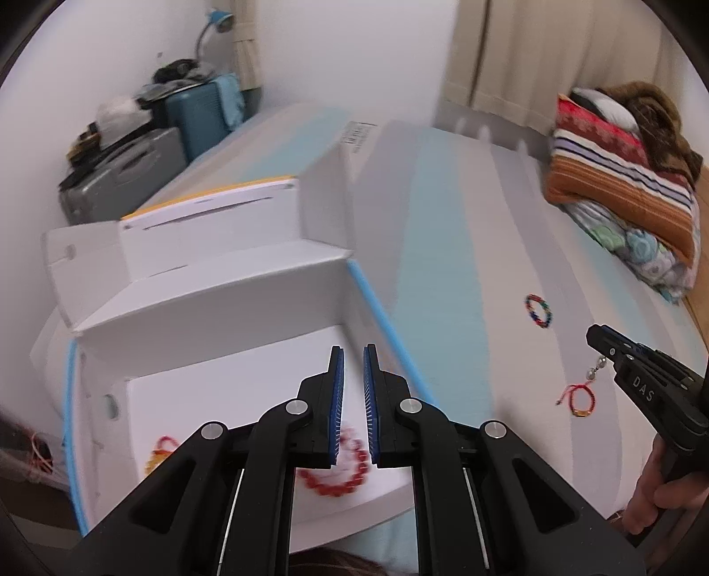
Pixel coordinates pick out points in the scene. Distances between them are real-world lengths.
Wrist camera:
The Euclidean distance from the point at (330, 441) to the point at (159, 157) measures 97.7 cm.
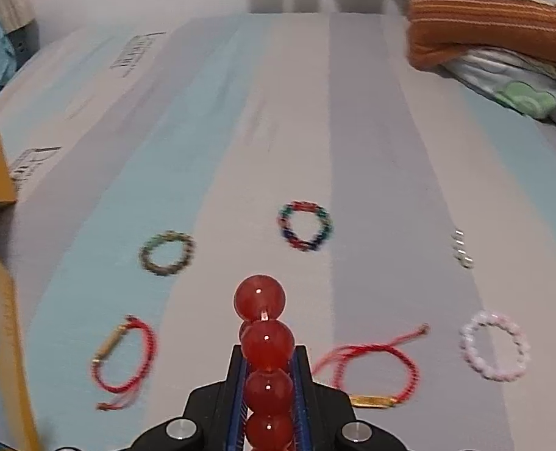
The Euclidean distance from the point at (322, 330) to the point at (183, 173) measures 30.0 cm.
